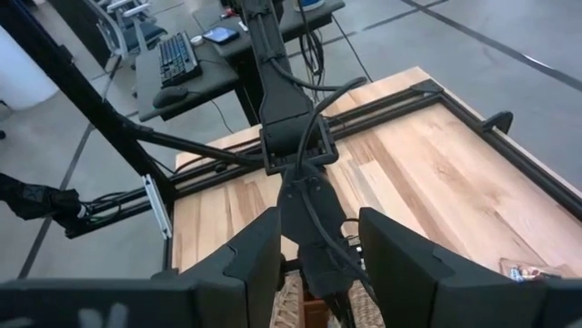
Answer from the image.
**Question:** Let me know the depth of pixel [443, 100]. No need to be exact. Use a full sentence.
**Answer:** The estimated depth of pixel [443, 100] from the camera is 0.73 meters.

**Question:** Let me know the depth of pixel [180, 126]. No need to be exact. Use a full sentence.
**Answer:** The estimated depth of pixel [180, 126] from the camera is 2.49 meters.

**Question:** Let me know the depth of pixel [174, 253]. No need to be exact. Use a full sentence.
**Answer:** The estimated depth of pixel [174, 253] from the camera is 0.64 meters.

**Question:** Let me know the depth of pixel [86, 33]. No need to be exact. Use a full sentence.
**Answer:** The estimated depth of pixel [86, 33] from the camera is 3.29 meters.

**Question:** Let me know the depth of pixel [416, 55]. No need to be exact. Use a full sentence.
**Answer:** The estimated depth of pixel [416, 55] from the camera is 2.39 meters.

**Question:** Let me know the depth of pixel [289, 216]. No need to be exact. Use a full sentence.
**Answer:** The estimated depth of pixel [289, 216] from the camera is 0.28 meters.

